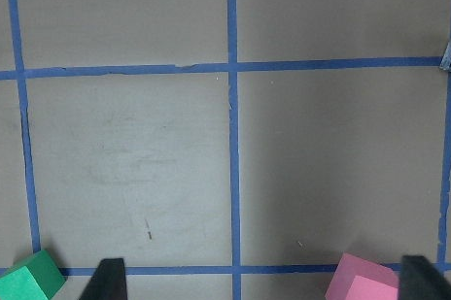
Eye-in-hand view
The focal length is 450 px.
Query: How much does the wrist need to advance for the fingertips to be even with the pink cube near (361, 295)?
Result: ~284 millimeters
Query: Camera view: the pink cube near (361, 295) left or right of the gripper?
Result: right
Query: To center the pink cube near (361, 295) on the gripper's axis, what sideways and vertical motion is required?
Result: right 118 millimeters, down 167 millimeters
